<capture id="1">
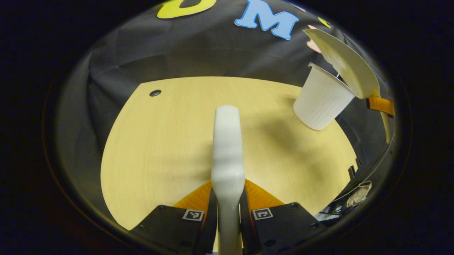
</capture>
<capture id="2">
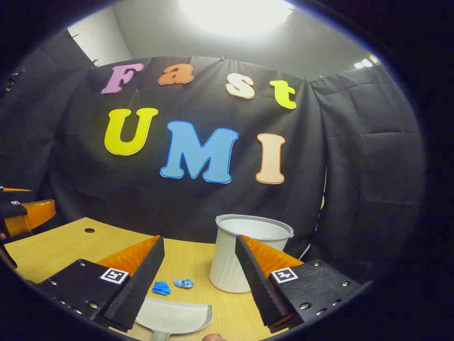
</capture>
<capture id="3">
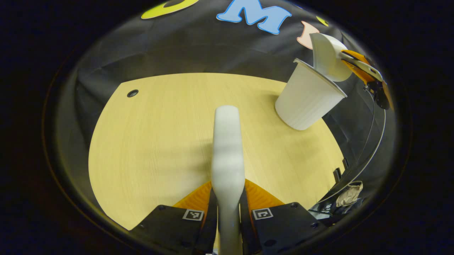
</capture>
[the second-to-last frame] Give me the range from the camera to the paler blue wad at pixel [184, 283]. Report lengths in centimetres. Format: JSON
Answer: {"answer_cm": 30}
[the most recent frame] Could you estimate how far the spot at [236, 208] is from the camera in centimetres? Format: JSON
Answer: {"answer_cm": 9}
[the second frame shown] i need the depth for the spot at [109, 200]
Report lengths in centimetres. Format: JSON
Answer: {"answer_cm": 54}
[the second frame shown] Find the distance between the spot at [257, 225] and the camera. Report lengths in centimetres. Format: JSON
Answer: {"answer_cm": 42}
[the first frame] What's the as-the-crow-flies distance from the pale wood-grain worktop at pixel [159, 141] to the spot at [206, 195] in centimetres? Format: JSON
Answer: {"answer_cm": 25}
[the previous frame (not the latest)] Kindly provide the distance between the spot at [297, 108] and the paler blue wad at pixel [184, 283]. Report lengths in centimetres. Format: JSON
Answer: {"answer_cm": 99}
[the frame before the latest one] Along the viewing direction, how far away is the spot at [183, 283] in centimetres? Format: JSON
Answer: {"answer_cm": 30}
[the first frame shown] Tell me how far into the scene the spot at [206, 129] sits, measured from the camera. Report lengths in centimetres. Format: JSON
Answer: {"answer_cm": 32}
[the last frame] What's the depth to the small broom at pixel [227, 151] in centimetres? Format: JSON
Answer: {"answer_cm": 12}
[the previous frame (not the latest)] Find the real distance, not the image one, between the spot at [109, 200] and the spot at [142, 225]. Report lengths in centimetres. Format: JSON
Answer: {"answer_cm": 21}
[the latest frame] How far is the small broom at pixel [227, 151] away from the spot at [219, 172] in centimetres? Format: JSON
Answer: {"answer_cm": 3}
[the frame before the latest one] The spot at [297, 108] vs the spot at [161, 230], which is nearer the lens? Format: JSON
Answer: {"answer": "spot at [161, 230]"}
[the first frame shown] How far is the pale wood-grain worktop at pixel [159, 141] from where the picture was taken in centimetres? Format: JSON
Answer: {"answer_cm": 28}
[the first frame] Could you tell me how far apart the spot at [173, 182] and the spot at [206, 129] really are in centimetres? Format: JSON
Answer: {"answer_cm": 19}
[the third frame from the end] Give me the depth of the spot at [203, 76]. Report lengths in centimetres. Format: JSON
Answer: {"answer_cm": 52}
